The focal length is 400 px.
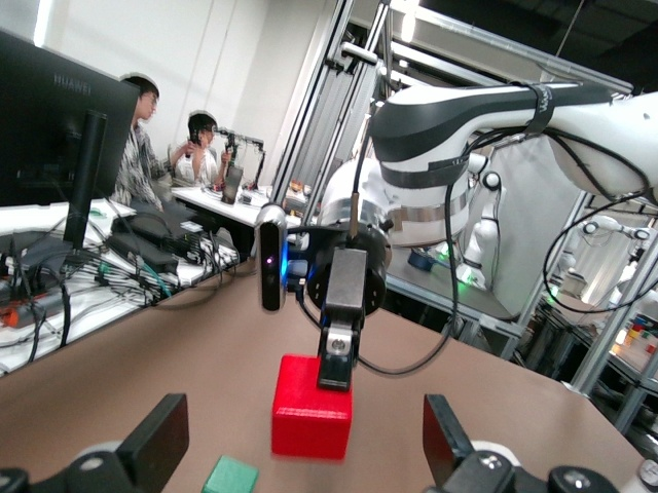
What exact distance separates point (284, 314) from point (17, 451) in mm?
659

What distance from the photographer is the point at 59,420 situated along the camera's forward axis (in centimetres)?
48.2

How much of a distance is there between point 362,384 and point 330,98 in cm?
117.3

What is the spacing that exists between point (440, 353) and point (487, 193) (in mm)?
1601

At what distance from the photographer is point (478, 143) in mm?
446

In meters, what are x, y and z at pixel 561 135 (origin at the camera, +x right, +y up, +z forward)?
(0.250, 0.126, 0.429)

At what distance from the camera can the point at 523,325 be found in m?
1.843

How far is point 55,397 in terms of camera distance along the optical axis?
1.679ft

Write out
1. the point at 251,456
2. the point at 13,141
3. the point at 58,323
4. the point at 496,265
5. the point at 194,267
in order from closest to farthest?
the point at 251,456, the point at 58,323, the point at 13,141, the point at 194,267, the point at 496,265

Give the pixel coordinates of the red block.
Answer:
(312, 409)

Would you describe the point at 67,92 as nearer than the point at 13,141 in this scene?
No

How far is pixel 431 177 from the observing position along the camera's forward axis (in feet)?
1.463

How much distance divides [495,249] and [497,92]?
7.093 feet

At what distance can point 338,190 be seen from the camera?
1.695ft

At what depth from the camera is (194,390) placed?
2.056 feet

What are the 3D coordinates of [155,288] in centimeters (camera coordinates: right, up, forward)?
(-39.9, -8.4, 89.8)

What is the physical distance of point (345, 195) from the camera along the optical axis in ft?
1.615

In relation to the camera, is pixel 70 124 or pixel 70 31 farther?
pixel 70 31
